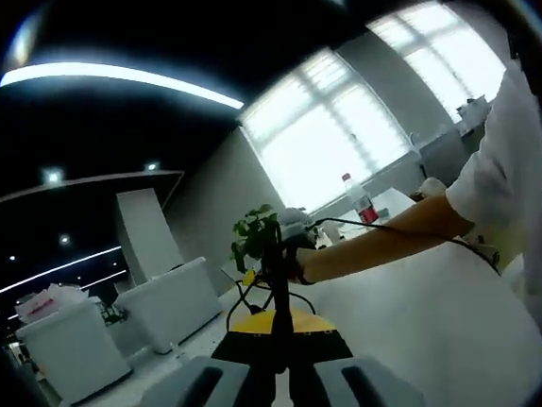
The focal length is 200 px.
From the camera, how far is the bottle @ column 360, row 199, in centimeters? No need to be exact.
Somewhere near 62 centimeters.
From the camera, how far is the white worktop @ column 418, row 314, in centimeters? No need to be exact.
Somewhere near 16 centimeters.
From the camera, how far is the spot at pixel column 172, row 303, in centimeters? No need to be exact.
Somewhere near 57 centimeters.
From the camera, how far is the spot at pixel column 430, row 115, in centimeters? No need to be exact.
Somewhere near 157 centimeters.
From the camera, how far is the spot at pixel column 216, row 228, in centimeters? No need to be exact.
Somewhere near 344 centimeters.
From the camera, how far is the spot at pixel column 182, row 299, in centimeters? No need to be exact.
Somewhere near 61 centimeters.
